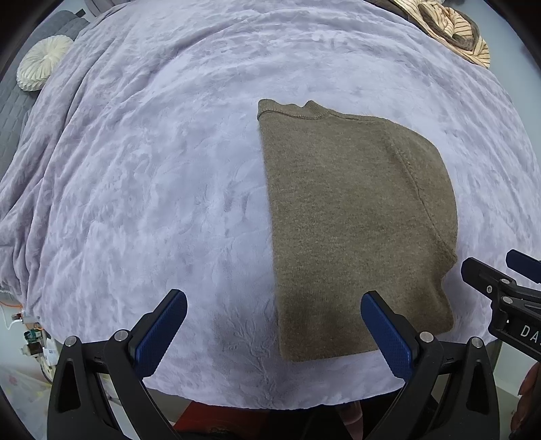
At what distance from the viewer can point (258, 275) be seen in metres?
0.225

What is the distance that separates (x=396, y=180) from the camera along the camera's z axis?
192 millimetres

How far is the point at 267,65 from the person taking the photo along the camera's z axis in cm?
26.7

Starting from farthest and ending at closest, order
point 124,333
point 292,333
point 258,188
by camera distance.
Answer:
1. point 258,188
2. point 292,333
3. point 124,333

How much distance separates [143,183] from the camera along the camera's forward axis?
0.261m

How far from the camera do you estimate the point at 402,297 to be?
7.03 inches

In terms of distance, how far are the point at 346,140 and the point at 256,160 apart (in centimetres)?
11.0

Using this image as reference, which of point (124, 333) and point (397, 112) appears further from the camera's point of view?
point (397, 112)

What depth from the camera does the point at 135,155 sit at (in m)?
0.270

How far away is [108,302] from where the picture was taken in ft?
0.781

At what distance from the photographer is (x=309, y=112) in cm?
23.3

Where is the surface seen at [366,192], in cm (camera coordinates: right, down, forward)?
(9.4, -3.9, 19.5)

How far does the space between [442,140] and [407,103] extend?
8.3 cm

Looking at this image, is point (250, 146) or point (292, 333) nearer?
point (292, 333)

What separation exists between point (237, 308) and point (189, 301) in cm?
6.1

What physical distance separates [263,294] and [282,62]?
0.353 metres

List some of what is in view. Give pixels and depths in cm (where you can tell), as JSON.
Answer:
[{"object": "striped garment", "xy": [453, 30]}, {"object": "lavender blanket", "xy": [152, 189], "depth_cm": 25.9}, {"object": "round cushion", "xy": [42, 62]}]

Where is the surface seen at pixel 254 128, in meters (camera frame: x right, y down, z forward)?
(-0.025, -0.136, 0.256)
